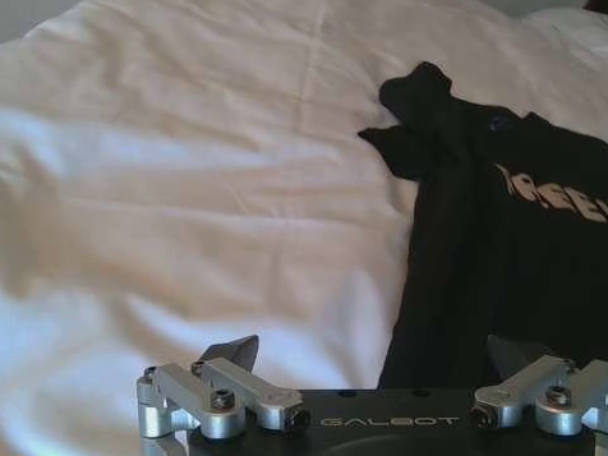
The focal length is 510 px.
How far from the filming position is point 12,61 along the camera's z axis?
17.62 inches

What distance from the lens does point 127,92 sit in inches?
17.85

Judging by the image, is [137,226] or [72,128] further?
[72,128]

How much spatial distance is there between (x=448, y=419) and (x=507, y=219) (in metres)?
0.339

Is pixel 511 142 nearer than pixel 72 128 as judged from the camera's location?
No

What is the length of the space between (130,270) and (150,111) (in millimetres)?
183

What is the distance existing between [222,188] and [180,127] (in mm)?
83

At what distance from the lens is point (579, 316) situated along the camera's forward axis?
0.352 meters

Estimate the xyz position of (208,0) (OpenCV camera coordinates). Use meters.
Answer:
(-0.136, -0.330, 0.741)

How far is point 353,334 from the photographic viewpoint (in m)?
0.297

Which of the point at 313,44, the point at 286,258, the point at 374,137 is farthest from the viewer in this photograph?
the point at 313,44

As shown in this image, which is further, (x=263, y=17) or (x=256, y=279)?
(x=263, y=17)

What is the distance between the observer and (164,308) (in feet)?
0.946

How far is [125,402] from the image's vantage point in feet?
0.806

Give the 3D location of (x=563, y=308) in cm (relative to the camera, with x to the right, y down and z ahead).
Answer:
(19.2, 5.9, 35.4)

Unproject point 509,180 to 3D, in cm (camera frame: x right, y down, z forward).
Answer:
(20.0, -4.6, 47.3)

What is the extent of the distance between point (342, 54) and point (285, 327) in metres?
0.480

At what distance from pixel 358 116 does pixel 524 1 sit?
350.8 centimetres

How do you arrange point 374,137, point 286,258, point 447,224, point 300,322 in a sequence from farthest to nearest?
point 374,137 > point 447,224 > point 286,258 > point 300,322

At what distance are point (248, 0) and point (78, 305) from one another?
25.58 inches

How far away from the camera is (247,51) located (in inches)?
23.96

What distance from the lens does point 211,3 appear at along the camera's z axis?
0.730m

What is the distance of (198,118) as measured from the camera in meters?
0.450
